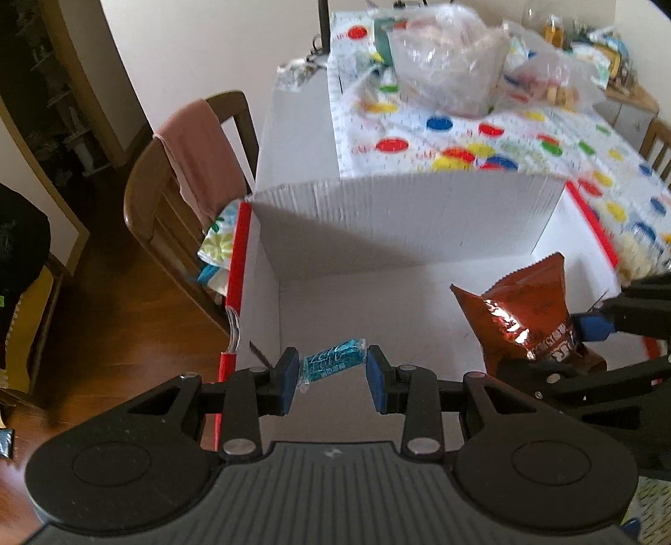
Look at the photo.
From the small blue foil-wrapped candy located at (334, 364), how far is the spot at pixel (544, 285) (mm)? A rough figure will do. Tell me briefly. Close to 124 mm.
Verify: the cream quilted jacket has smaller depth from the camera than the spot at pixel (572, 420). I don't see a cream quilted jacket.
Along the viewing direction, how far away is the spot at pixel (279, 104) (mm)? A rough figure will do. Answer in a sentence. It's roughly 548 mm from the lens.
distance camera the spot at pixel (434, 272)
Give it in mm. A rough figure will do. Tell me briefly. 292 mm from the camera.
